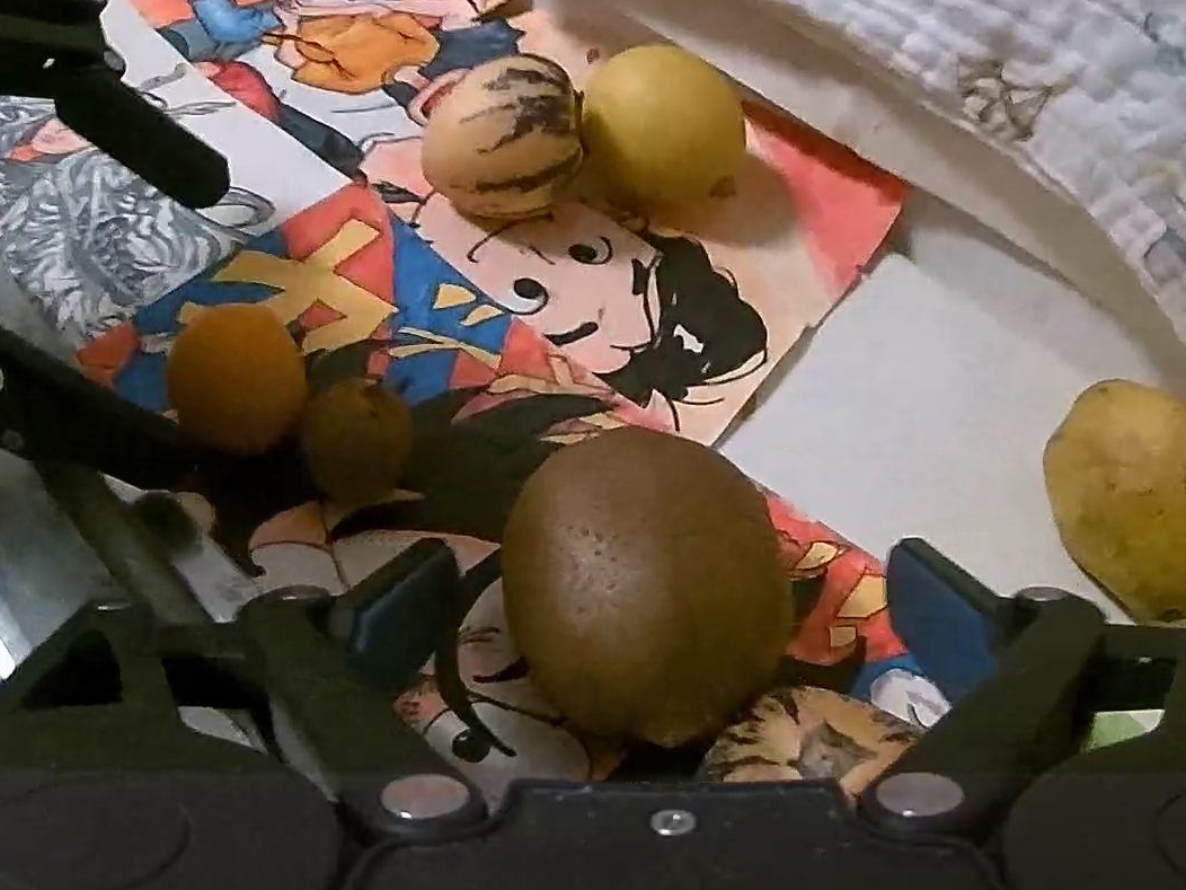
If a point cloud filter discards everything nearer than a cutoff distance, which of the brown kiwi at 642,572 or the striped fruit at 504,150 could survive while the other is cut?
the striped fruit
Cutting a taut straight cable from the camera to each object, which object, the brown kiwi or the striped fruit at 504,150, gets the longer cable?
the striped fruit
